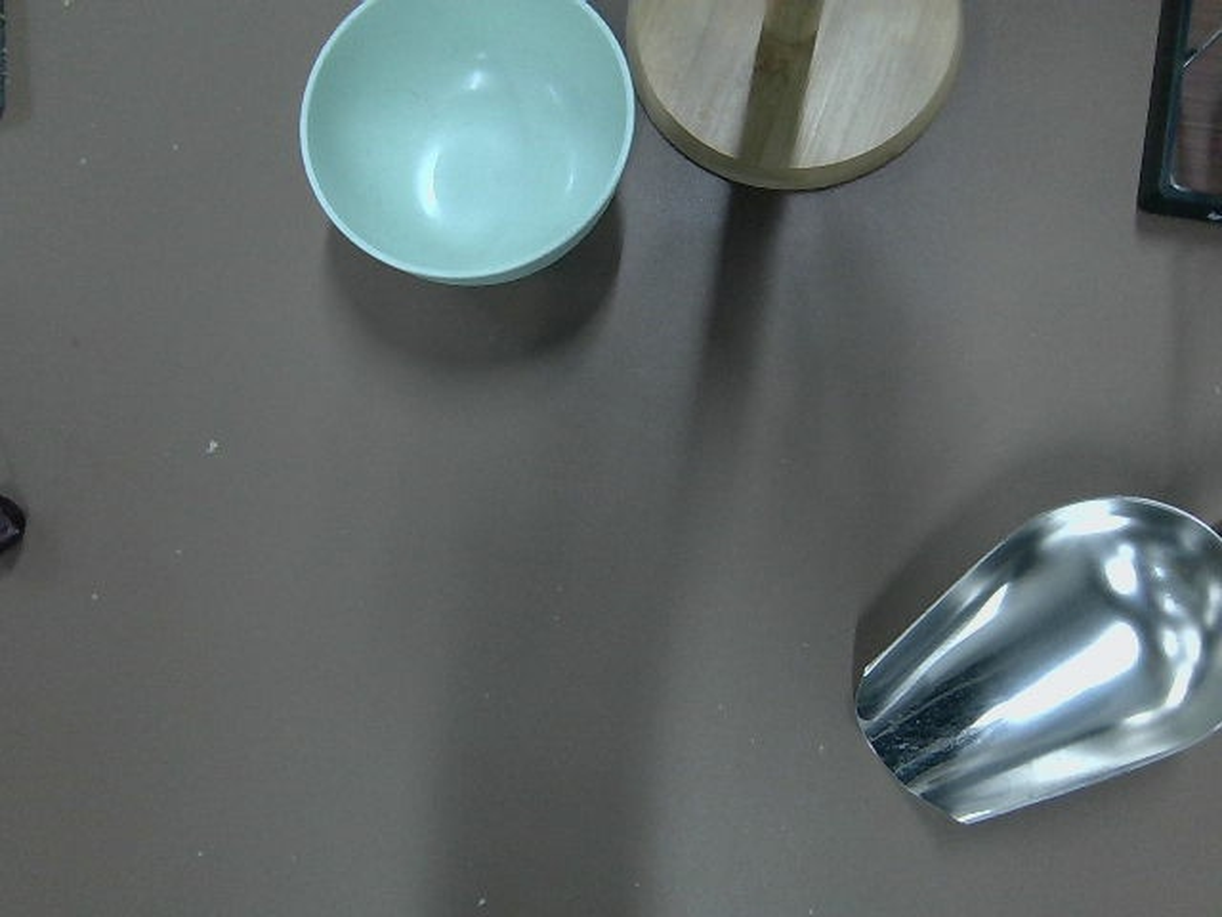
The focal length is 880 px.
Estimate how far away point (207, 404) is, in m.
0.400
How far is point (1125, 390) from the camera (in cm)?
37.0
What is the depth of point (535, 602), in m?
0.377
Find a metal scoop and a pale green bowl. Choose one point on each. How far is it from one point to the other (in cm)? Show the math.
Metal scoop: at (1049, 650), depth ≈ 34.0 cm
Pale green bowl: at (468, 136), depth ≈ 39.8 cm
Offset in the image plane ≈ 32.0 cm
Depth offset = 39.8 - 34.0 = 5.8 cm
Distance = √(offset in the image plane² + depth offset²) = √(32.0² + 5.8²) = 32.5 cm
